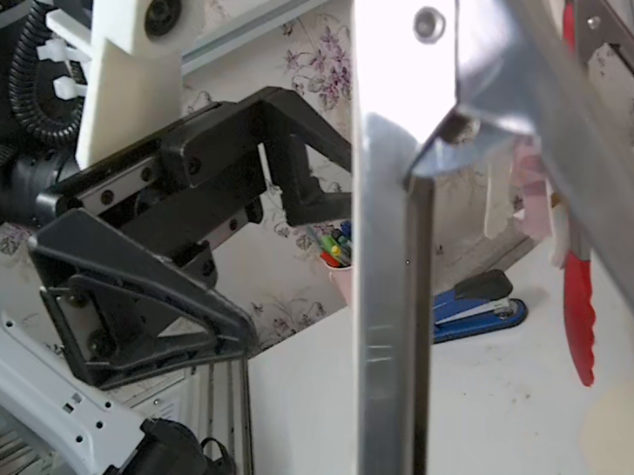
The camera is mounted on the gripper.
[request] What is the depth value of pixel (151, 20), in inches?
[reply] about 8.3 in
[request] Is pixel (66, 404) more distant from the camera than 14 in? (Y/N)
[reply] Y
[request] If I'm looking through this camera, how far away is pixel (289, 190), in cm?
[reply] about 29.1 cm
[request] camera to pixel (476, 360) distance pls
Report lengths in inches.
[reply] about 26.0 in
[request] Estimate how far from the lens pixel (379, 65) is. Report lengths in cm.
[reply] about 7.6 cm
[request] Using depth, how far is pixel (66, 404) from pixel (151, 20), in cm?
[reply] about 40.9 cm
